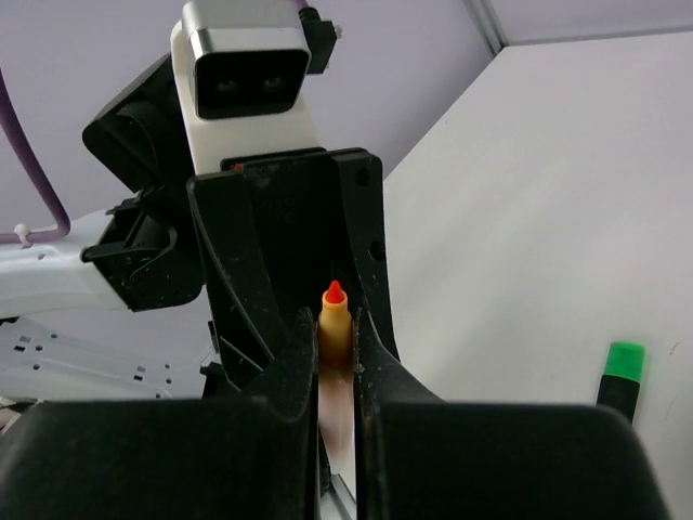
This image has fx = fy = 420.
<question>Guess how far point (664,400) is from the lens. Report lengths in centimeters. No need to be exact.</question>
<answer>Looks like 33 centimeters.</answer>
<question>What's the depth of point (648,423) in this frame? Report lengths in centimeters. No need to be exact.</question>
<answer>Point (648,423) sits about 33 centimeters away.</answer>
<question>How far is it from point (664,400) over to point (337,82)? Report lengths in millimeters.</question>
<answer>The distance is about 636 millimeters.</answer>
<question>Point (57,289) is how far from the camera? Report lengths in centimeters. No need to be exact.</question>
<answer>It's about 29 centimeters away.</answer>
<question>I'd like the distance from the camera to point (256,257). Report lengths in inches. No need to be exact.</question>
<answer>Estimated at 7 inches.</answer>
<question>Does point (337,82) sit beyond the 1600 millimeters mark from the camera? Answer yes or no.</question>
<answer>no</answer>
